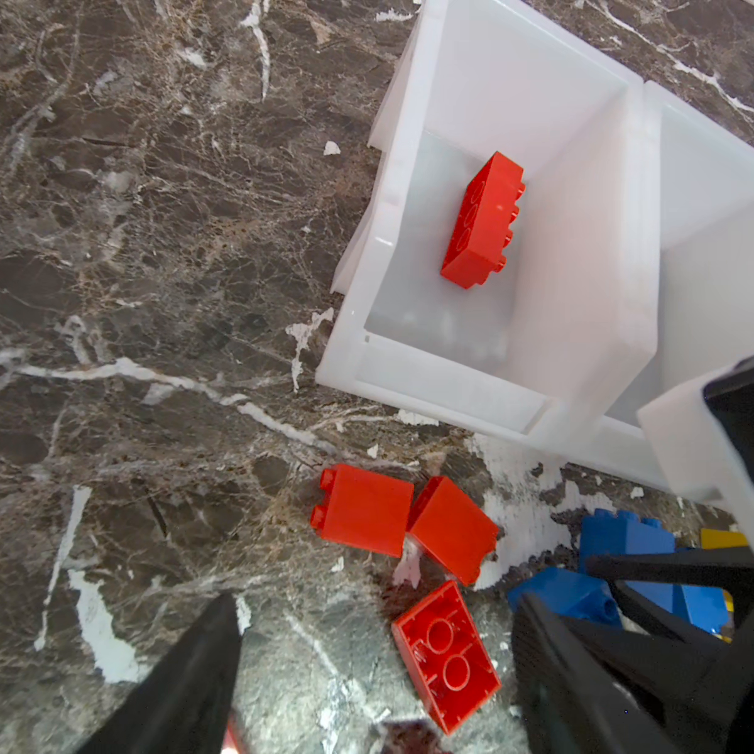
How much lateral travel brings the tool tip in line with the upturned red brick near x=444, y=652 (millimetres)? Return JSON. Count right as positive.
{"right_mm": 32}
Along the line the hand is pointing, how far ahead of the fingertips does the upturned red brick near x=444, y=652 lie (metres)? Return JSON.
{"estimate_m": 0.055}
